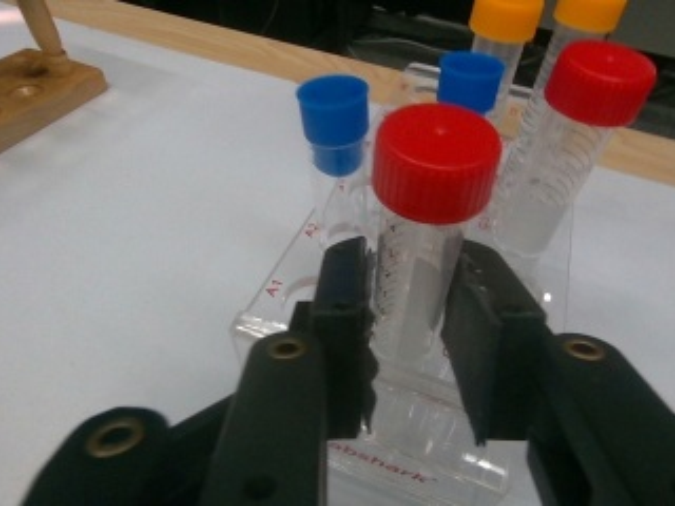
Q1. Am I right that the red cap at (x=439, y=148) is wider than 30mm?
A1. Nope

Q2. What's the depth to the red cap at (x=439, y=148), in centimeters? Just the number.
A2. 5.9

